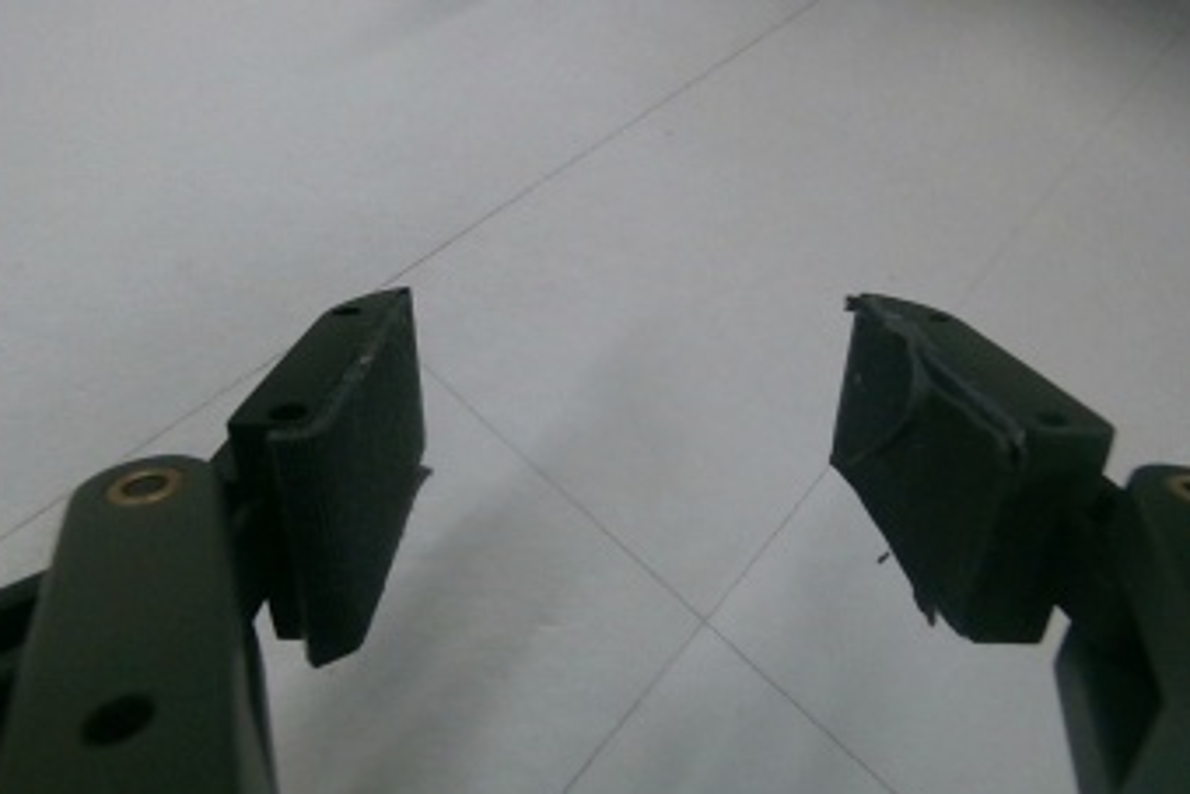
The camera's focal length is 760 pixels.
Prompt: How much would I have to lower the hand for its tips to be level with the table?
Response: I'd estimate 3.9 cm.

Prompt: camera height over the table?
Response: The camera is at 12.9 cm.

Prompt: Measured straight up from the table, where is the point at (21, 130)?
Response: Its height is 0.0 cm.

